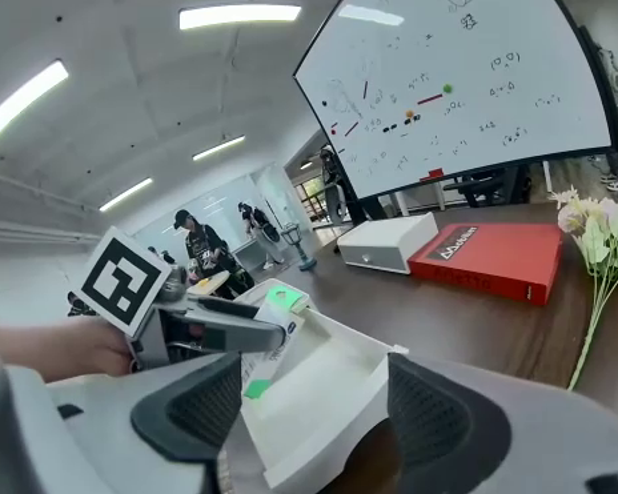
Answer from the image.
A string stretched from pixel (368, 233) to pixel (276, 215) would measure 4.75 meters.
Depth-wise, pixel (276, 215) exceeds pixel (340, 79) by 4.28 meters.
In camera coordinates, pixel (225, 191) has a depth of 4.58 meters.
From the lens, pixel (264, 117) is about 4.49 meters away.
